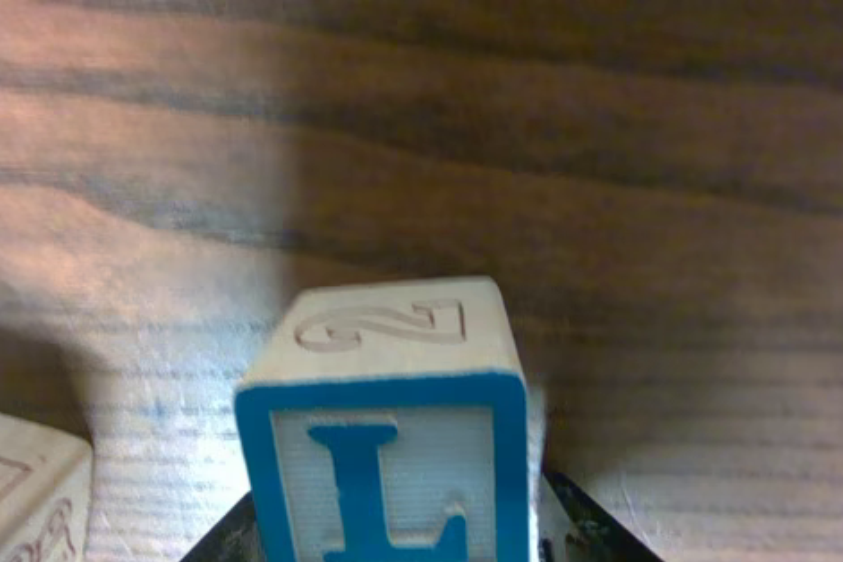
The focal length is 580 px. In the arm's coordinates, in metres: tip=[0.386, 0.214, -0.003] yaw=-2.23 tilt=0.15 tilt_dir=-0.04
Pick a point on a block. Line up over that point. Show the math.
Block: pixel (380, 400)
Spot straight below the gripper: (393, 512)
Error right in the picture: about 0.002 m
Error up in the picture: about 0.037 m
Picture right, in the arm's axes = (cos(yaw), sin(yaw)) = (cos(-2.23), sin(-2.23)) = (-0.612, -0.790)
Picture up, in the arm's axes = (-sin(yaw), cos(yaw)) = (0.790, -0.612)
Move = error right * picture right + error up * picture up = 0.002 * (-0.612, -0.790) + 0.037 * (0.790, -0.612) = (0.028, -0.024) m
New position = tip + move = (0.386, 0.214) + (0.028, -0.024) = (0.414, 0.190) m
Distance to move = sqrt(0.028^2 + (-0.024)^2) = 0.037 m
Lined up to begin with (within 0.02 m)? 0.037 >= 0.02, so no
